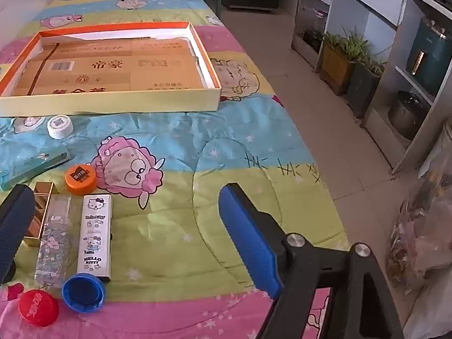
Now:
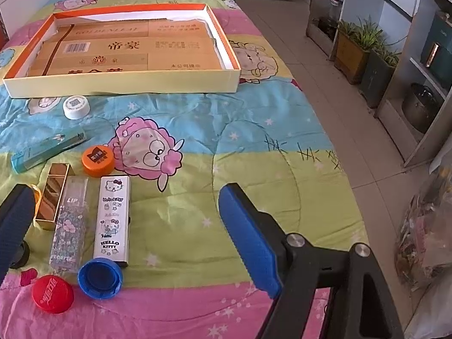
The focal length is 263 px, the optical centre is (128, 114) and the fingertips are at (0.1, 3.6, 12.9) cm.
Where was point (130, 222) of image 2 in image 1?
[112, 238]
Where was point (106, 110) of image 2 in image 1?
[89, 129]
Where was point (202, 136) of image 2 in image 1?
[183, 154]
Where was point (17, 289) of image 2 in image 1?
[4, 303]
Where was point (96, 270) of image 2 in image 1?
[80, 285]
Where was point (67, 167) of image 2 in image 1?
[51, 185]
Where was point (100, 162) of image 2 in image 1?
[83, 181]
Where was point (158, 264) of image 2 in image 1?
[139, 279]
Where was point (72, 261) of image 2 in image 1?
[56, 276]
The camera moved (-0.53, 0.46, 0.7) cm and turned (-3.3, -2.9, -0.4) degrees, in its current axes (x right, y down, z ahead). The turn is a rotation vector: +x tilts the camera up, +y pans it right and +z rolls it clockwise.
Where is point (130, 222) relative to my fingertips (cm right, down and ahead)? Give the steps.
Same point in image 1: (112, 238)
Lens distortion: too large to triangulate
Estimated depth: about 19.9 cm
Right of the camera: about 0.1 cm
Down from the camera: about 8.7 cm
Offset = (right, down, depth) - fingertips = (0.1, 8.7, 19.9) - (0.1, 3.6, 12.9) = (0.0, 5.1, 7.0) cm
Between the fingers? no
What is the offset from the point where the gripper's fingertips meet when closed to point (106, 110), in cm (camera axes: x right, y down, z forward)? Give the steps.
Same point in image 1: (89, 129)
Lens distortion: small
Without the rotation = (89, 129) rotated by (3.3, 2.9, 0.4) degrees = (103, 114)
Disparity in y = 114 - 110 = 4 px, too small to triangulate
Estimated depth: about 30.1 cm
Right of the camera = (x - centre x) * depth / focal length = (106 - 128) * 30.1 / 263 = -2.5 cm
Down from the camera = (y - centre y) * depth / focal length = (110 - 114) * 30.1 / 263 = -0.5 cm
Offset = (right, down, depth) - fingertips = (-2.5, -0.5, 30.1) - (0.1, 3.6, 12.9) = (-2.6, -4.1, 17.2) cm
Between the fingers? no
